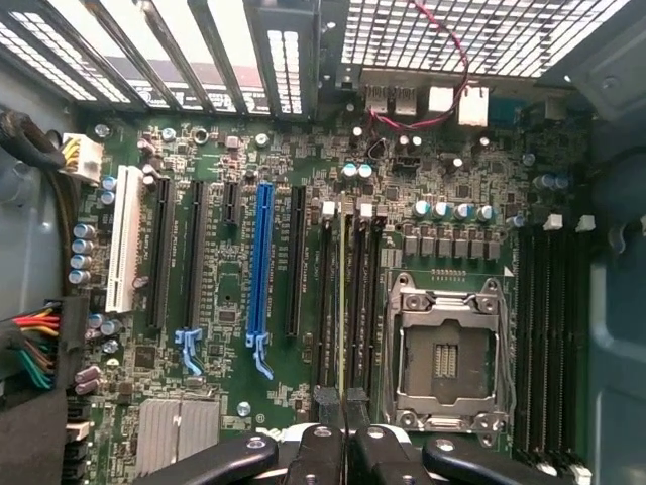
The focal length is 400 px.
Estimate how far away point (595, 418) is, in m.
0.239
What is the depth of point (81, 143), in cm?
22.4
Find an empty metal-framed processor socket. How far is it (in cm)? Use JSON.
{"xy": [444, 355], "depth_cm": 24.3}
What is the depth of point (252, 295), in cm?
23.6
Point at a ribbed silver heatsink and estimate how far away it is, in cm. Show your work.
Position in the image: (178, 435)
Edge pixels: (138, 436), (218, 436)
Span in pixels = 218 - 138 = 80 px
Real span: about 4.6 cm
Depth = focal length * real span / span in pixels = 400 * 4.6 / 80 = 23.0 cm
